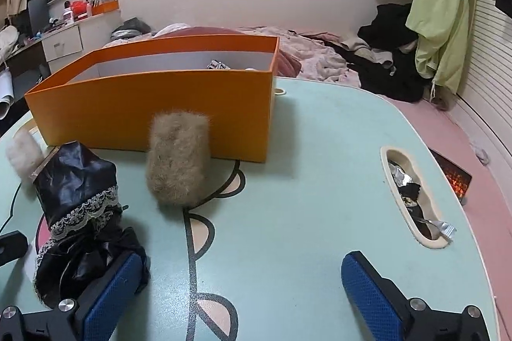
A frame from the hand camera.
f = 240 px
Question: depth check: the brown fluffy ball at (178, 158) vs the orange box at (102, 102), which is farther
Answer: The orange box.

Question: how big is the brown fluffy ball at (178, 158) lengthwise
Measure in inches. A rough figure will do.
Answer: 2 inches.

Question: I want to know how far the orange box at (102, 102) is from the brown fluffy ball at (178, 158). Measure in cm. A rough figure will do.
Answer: 9 centimetres.

